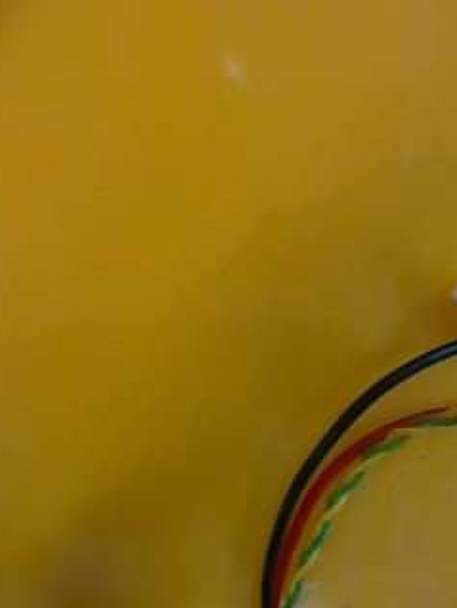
The image puts pixel (21, 354) at a depth of 10.7 cm.
From the lens, pixel (448, 570) is about 12.2 cm away.
From where the picture was taken, pixel (241, 291) is about 10.8 cm away.
Relative to the camera, pixel (268, 77) sits at a depth of 10.1 cm.
